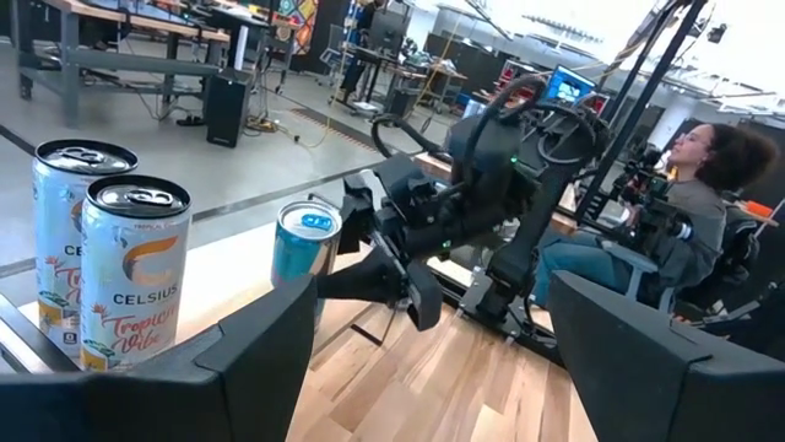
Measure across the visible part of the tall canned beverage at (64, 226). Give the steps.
Actual size ≈ 12.4 cm
Edge pixels: (39, 311), (91, 142)
Size in the image = √((91 − 39)² + (311 − 142)²) = 177 px
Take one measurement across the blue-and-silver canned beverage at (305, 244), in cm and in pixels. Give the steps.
Actual size ≈ 5.3 cm
Edge pixels: (275, 241), (336, 248)
Size in the image = √((336 − 275)² + (248 − 241)²) = 61 px
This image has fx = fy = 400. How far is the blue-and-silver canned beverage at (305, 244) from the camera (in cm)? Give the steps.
Distance from the camera = focal length × actual size ÷ size in the image = 400 × 5.3 ÷ 61 = 34.8 cm
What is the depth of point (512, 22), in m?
4.802
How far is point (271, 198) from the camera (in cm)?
285.5
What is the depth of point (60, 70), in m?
2.829
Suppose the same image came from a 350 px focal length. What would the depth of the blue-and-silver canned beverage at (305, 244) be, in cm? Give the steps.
Distance from the camera = focal length × actual size ÷ size in the image = 350 × 5.3 ÷ 61 = 30.4 cm
